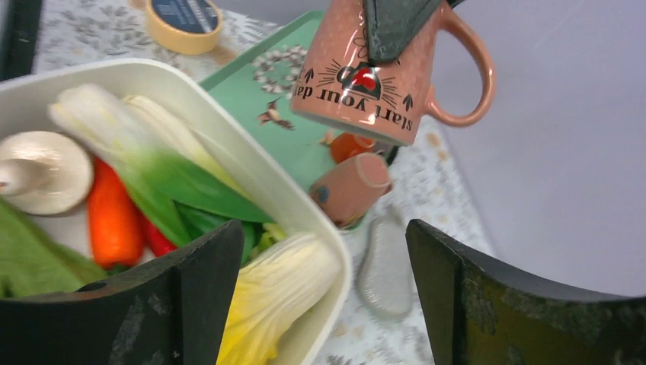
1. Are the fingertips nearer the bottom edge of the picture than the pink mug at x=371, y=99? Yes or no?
Yes
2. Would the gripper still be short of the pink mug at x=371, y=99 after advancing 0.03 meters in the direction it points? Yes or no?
Yes
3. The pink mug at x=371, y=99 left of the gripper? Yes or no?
No
